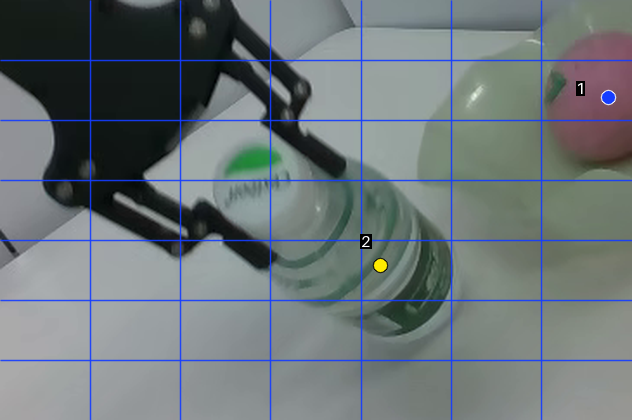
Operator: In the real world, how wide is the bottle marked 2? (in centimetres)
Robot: 6.5 cm.
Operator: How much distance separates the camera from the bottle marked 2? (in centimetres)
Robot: 44.0 cm.
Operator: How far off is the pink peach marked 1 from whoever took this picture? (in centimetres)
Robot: 51.2 cm.
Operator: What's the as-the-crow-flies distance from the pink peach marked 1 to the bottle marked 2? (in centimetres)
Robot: 15.3 cm.
